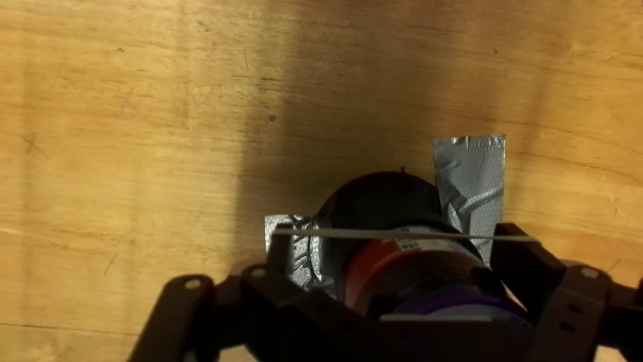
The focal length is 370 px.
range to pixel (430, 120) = 24 cm
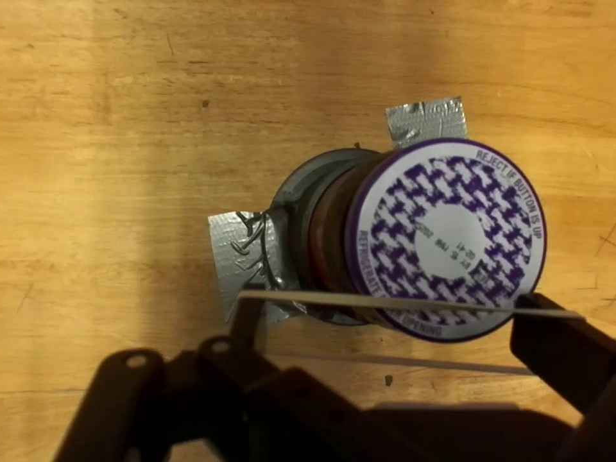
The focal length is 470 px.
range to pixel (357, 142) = 28 cm
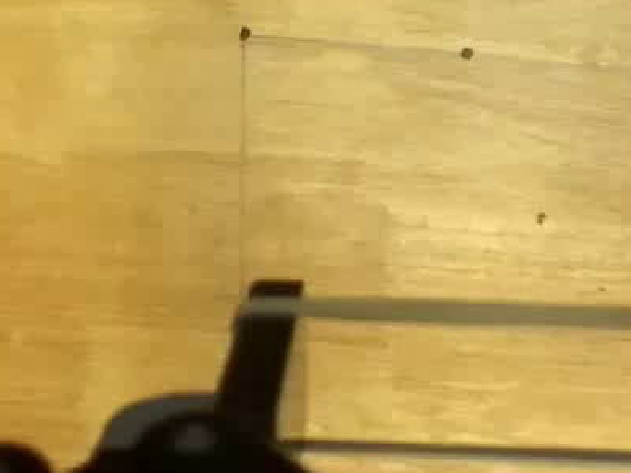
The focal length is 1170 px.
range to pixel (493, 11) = 51 cm
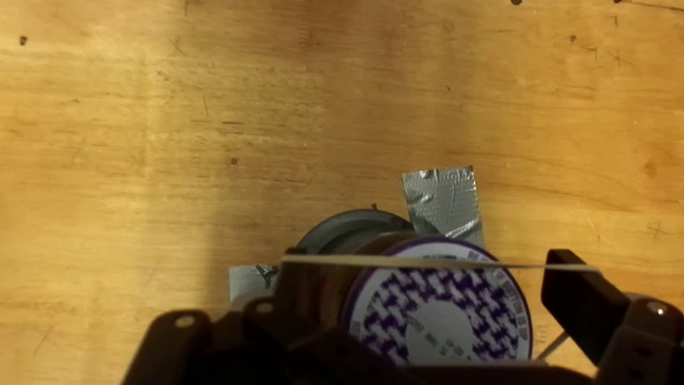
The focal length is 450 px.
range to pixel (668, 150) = 31 cm
